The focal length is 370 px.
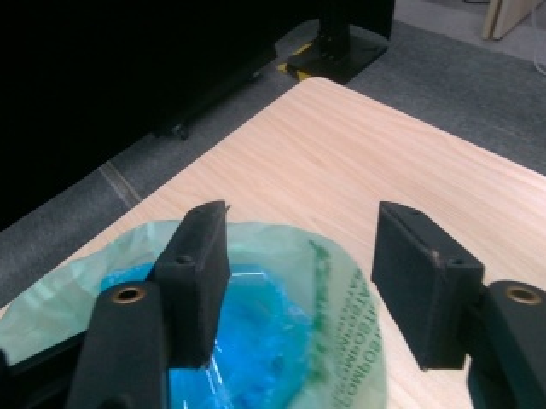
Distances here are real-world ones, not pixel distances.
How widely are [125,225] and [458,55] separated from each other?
1.48 metres

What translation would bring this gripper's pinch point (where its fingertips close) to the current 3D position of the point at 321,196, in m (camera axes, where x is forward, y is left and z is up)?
(0.261, -0.041, 0.014)

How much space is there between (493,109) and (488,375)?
1.40 meters

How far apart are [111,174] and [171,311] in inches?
56.44

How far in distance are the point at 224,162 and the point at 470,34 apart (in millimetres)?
1497

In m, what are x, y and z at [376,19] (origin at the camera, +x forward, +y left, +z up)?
(1.338, -0.371, 0.669)

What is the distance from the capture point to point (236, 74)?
4.625 feet

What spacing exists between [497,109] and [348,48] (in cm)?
60.7

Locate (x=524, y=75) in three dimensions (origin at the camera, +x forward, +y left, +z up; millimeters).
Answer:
(1302, -880, 451)

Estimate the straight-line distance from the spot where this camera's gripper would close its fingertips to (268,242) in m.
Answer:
0.12

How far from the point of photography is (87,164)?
3.937 feet

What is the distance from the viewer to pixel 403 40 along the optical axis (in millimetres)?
1554

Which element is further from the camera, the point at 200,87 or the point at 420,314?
the point at 200,87

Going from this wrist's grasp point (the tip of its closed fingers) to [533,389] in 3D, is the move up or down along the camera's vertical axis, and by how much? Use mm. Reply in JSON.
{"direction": "down", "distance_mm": 17}

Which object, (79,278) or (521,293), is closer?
(521,293)

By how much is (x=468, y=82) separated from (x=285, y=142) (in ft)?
3.91

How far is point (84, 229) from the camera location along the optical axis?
124.3cm

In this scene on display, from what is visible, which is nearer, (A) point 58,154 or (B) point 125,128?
(A) point 58,154

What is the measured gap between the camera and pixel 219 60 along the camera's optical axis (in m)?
1.32

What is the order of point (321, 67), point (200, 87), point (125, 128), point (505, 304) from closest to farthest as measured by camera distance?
1. point (505, 304)
2. point (125, 128)
3. point (200, 87)
4. point (321, 67)

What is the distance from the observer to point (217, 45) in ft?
4.20

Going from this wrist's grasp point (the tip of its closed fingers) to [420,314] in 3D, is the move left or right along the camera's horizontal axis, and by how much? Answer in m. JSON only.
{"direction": "right", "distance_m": 0.023}

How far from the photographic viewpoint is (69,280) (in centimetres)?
24.9

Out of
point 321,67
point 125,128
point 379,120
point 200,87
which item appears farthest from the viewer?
point 321,67

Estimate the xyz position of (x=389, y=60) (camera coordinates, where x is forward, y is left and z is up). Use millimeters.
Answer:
(1491, -468, 579)

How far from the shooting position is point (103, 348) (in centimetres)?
5.3

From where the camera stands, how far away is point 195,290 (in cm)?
7.0
